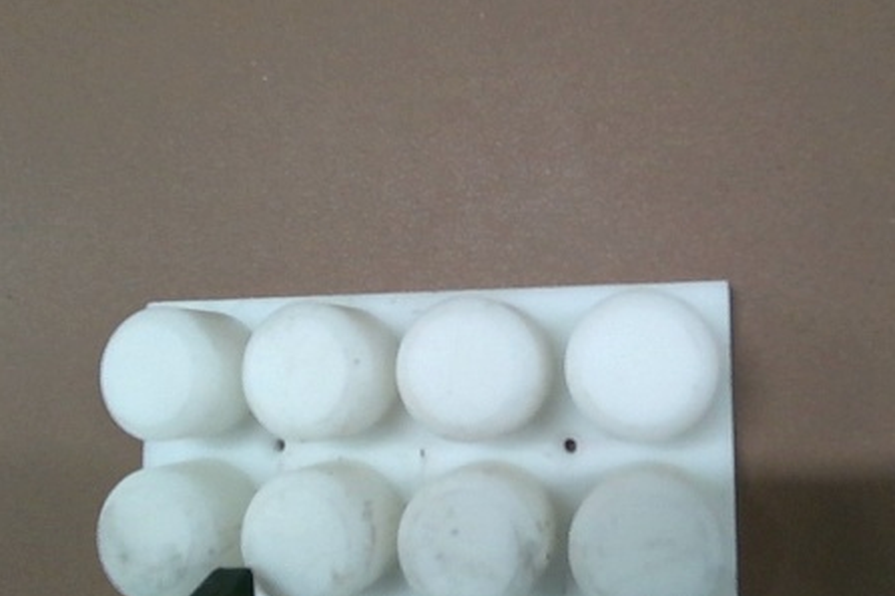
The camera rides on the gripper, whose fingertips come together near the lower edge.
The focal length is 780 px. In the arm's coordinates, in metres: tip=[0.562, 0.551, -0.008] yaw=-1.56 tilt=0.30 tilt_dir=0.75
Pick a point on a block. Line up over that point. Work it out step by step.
Block: pixel (468, 486)
Spot straight below the gripper: (495, 590)
Gap right in the image: about 0.002 m
Gap up in the image: about 0.025 m
Image right, in the arm's axes = (cos(yaw), sin(yaw)) = (cos(-1.56), sin(-1.56)) = (0.011, -1.000)
Image up, in the arm's axes = (-sin(yaw), cos(yaw)) = (1.000, 0.011)
Move = gap right * image right + gap up * image up = 0.002 * (0.011, -1.000) + 0.025 * (1.000, 0.011) = (0.025, -0.002) m
Goal = tip + move = (0.562, 0.551) + (0.025, -0.002) = (0.587, 0.549) m
Distance to move = sqrt(0.025^2 + (-0.002)^2) = 0.025 m
Lined up already (within 0.02 m)? 0.025 >= 0.02, so no
